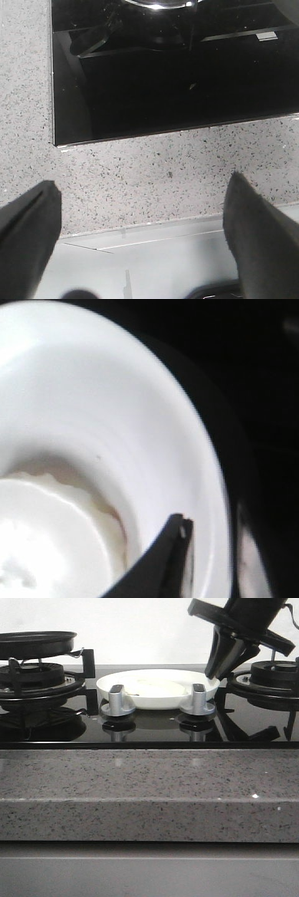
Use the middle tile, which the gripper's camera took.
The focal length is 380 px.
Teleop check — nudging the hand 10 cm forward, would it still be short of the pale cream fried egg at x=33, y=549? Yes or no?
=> no
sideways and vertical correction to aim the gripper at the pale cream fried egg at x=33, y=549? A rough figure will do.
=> left by 8 cm / down by 4 cm
